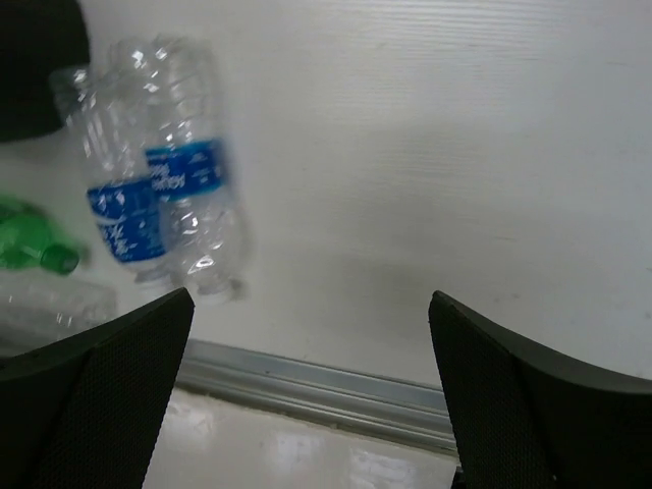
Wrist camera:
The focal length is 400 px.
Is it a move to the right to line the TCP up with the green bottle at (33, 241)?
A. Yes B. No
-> B. No
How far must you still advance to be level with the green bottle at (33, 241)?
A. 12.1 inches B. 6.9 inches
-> B. 6.9 inches
